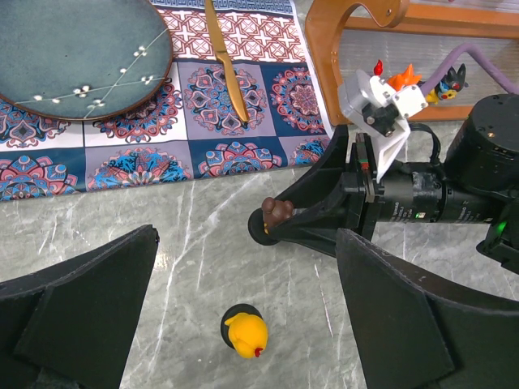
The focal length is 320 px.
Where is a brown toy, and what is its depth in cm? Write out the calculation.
Position in the image: (278, 211)
Endpoints: (263, 216), (292, 212)
Apparent size = sqrt((292 - 263)**2 + (216 - 212)**2) = 29 px
True size ~ 3.1 cm
Distance from the camera = focal length * true size / apparent size = 320 * 3.1 / 29 = 34.2 cm
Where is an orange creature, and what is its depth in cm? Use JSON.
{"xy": [406, 79], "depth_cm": 40.0}
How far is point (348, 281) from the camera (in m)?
0.127
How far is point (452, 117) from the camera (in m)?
0.492
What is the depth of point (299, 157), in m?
0.405
